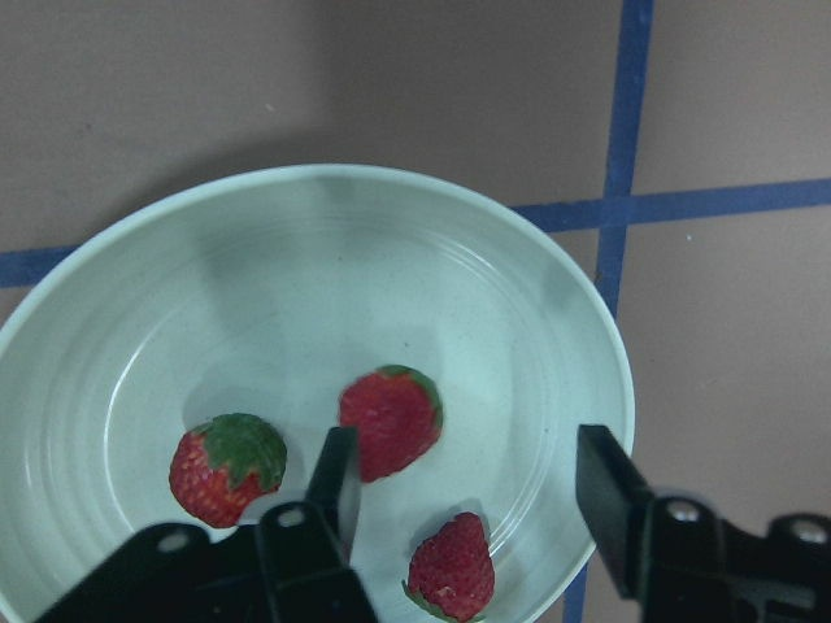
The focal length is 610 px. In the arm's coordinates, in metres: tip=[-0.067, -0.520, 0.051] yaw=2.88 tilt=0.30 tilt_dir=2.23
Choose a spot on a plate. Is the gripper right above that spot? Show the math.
Plate: at (326, 287)
Spot straight below the gripper: (434, 386)
Error right in the picture ~ -0.031 m
Error up in the picture ~ 0.035 m
Picture right, in the arm's axes = (cos(yaw), sin(yaw)) = (cos(2.88), sin(2.88)) = (-0.966, 0.259)
Picture up, in the arm's axes = (-sin(yaw), cos(yaw)) = (-0.259, -0.966)
Move = error right * picture right + error up * picture up = -0.031 * (-0.966, 0.259) + 0.035 * (-0.259, -0.966) = (0.021, -0.042) m
Target = tip + move = (-0.067, -0.520) + (0.021, -0.042) = (-0.046, -0.562) m
Length of the move = sqrt(0.021**2 + (-0.042)**2) = 0.047 m
Lined up (within 0.02 m)? 0.047 >= 0.02, so no
